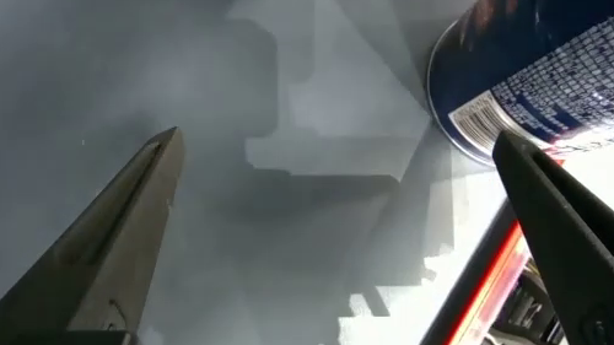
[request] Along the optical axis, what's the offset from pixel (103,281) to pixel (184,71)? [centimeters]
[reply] 9.2
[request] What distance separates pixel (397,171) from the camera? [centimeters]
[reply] 16.2
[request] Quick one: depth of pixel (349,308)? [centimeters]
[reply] 15.8
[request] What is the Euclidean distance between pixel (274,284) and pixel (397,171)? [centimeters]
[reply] 6.6
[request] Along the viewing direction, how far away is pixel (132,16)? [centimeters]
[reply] 17.1
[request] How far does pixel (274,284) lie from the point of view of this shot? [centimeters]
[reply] 15.9
